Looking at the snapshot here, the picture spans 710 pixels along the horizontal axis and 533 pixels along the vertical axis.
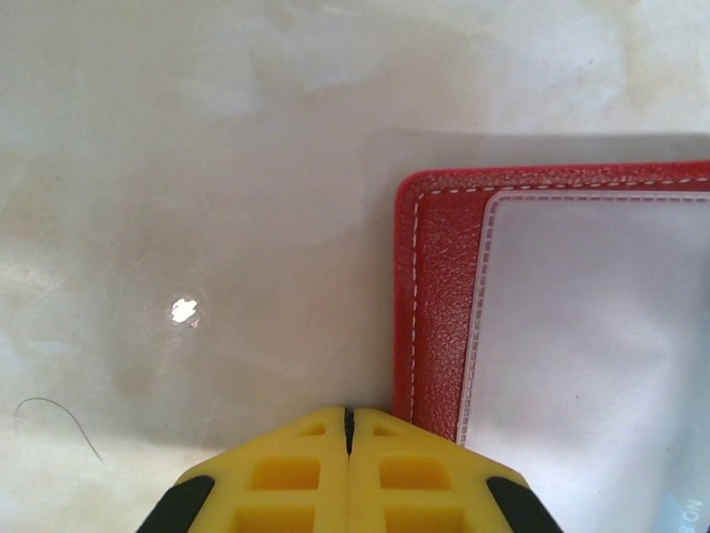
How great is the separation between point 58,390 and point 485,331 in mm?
86

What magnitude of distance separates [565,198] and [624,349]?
34mm

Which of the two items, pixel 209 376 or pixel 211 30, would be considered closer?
pixel 211 30

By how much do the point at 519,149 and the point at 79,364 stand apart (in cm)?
9.2

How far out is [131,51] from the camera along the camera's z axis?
0.067 m

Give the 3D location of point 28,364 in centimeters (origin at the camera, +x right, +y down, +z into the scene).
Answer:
(-6.3, 1.9, 8.5)

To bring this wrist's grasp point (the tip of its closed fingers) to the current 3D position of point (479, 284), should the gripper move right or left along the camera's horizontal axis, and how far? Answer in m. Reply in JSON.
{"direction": "right", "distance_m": 0.024}

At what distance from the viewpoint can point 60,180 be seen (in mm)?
73

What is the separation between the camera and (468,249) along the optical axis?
0.259ft

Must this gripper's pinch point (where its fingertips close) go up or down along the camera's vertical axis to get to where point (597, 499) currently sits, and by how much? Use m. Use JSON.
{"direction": "down", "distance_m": 0.018}

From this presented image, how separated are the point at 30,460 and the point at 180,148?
76 mm

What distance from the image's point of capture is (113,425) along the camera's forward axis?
90 mm

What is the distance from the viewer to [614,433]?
0.093m

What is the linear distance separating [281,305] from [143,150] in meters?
0.036

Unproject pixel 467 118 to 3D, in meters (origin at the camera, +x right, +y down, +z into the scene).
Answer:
(0.020, -0.025, 0.072)

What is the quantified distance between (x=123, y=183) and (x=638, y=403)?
10.9 centimetres

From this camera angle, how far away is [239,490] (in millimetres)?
60

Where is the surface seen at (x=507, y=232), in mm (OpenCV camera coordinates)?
(29, -7, 78)

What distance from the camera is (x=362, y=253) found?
3.11 inches

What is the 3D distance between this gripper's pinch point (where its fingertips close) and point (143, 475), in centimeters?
4.7

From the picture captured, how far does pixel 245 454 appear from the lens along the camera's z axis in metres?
0.070

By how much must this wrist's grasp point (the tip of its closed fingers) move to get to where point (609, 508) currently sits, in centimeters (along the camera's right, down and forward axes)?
(6.0, 2.1, 0.6)

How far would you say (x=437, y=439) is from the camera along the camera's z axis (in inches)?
2.98
